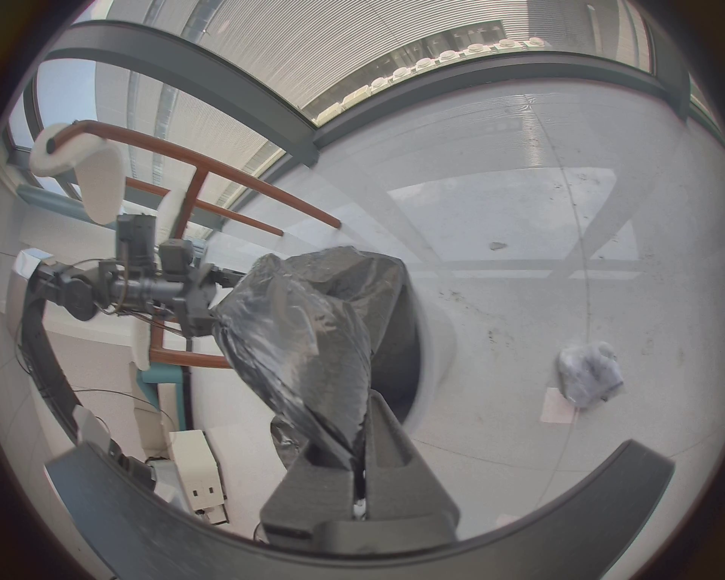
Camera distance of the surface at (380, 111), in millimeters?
~550 millimeters
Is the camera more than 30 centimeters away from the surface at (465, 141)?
yep
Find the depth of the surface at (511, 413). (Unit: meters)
~0.251 meters
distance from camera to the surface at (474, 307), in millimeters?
~329 millimeters
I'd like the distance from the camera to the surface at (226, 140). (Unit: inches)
~28.4 inches
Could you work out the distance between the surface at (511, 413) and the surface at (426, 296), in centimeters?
~27.3 centimeters
